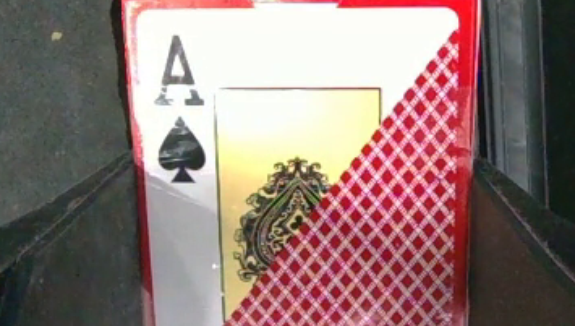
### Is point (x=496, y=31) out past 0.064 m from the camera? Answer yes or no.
Yes

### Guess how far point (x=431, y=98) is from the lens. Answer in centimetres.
12.3 cm.

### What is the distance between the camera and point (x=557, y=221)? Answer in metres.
0.106 m, roughly.

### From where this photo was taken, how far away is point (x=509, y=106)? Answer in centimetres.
15.3 cm.

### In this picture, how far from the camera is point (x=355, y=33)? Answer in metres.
That's 0.121 m.

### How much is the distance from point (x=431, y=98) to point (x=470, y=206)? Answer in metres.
Approximately 0.022 m.

